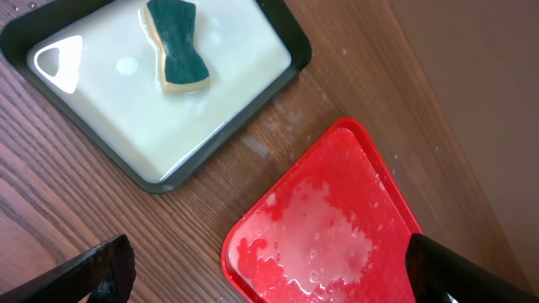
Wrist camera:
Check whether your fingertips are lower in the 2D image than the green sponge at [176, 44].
Yes.

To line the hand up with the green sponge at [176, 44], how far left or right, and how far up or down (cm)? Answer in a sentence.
Jog 9.8 cm left and 4.9 cm up.

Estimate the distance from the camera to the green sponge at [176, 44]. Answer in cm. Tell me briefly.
About 28.4 cm from the camera.

